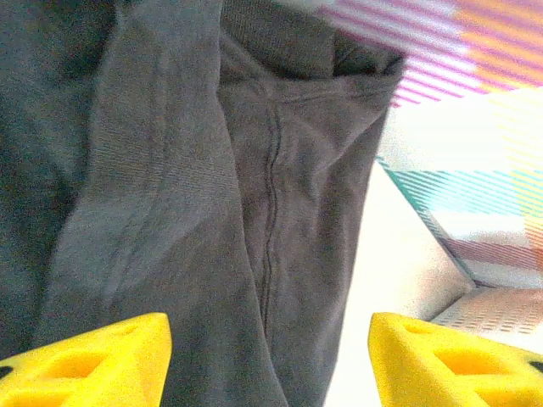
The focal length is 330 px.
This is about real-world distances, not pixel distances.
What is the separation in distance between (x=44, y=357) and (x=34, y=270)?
2.00 inches

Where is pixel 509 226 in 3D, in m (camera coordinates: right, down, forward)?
(0.239, 0.022, 0.324)

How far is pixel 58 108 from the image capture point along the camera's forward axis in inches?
4.28

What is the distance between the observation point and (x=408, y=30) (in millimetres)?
165

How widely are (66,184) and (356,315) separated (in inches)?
8.81

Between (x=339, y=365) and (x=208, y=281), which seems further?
(x=339, y=365)

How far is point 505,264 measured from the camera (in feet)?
1.351

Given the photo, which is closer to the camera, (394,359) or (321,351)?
(394,359)

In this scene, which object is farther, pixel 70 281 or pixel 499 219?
pixel 499 219

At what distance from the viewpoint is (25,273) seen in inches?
4.12

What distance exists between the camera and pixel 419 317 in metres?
0.351

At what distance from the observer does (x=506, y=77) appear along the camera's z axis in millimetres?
171

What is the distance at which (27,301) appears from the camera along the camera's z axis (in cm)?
10.5

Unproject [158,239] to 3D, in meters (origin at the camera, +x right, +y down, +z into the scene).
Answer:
(-0.044, 0.014, 0.135)

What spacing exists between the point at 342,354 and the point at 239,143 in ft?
0.595

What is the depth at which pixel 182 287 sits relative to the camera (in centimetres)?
14.5
